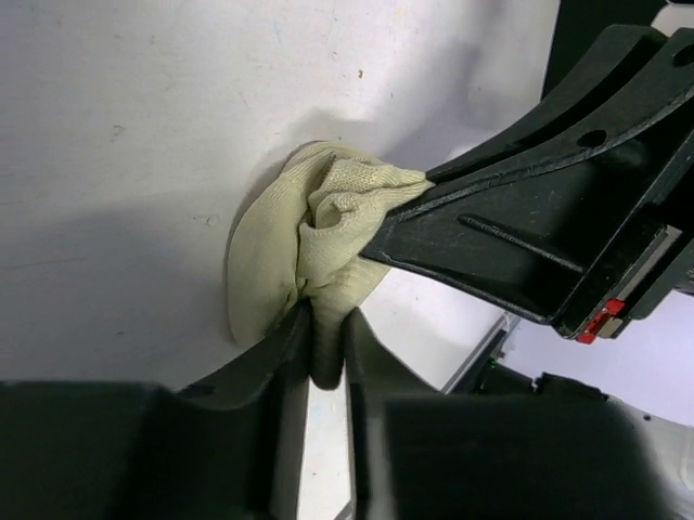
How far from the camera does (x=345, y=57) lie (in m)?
0.137

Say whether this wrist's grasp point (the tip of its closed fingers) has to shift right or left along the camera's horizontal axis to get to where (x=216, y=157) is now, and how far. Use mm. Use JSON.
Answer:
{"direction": "left", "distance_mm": 27}

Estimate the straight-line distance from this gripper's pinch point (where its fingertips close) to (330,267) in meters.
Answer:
0.026

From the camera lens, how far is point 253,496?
0.066 m

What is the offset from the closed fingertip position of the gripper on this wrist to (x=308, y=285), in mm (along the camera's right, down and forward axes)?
(-6, -10, -13)

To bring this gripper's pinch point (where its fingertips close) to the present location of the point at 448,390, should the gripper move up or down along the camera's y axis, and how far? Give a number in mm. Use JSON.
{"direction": "down", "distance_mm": 118}

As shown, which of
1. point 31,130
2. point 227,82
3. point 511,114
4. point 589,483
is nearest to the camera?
point 589,483

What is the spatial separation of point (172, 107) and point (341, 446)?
219mm

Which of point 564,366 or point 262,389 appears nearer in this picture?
point 262,389

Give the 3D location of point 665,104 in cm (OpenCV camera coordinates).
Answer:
(9.0, -4.5, 11.8)

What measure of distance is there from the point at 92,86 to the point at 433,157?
171 mm

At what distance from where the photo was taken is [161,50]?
88 mm

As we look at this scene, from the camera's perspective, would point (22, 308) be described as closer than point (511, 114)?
Yes

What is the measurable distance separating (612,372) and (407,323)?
2.092 feet

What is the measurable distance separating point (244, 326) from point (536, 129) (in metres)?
0.117

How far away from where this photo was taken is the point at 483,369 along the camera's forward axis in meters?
0.539

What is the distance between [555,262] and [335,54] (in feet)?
0.331

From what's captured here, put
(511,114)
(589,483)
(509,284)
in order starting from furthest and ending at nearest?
(511,114) → (509,284) → (589,483)

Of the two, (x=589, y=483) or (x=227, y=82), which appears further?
(x=227, y=82)

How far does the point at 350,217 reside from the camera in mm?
122

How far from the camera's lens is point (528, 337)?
799 millimetres

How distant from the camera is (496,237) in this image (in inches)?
5.81

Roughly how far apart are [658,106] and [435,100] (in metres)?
0.099

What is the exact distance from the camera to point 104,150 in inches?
3.36

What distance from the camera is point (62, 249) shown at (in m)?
0.085

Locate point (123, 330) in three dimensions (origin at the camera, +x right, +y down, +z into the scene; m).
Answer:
(-0.054, 0.017, 0.103)

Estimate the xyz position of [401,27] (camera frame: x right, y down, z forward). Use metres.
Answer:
(0.021, -0.088, 0.158)
